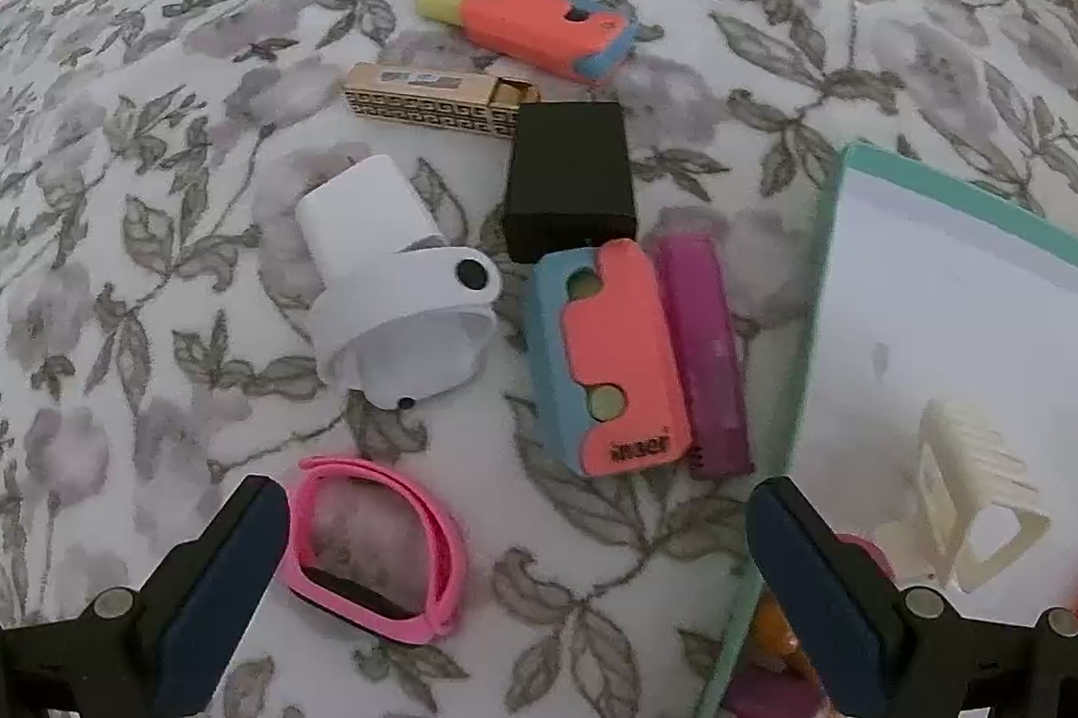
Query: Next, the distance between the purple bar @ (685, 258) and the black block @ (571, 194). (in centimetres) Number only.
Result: 4.4
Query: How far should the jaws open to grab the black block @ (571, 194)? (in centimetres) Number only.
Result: 3.9
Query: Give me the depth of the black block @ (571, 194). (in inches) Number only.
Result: 6.8
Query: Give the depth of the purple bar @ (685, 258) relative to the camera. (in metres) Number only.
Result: 0.182
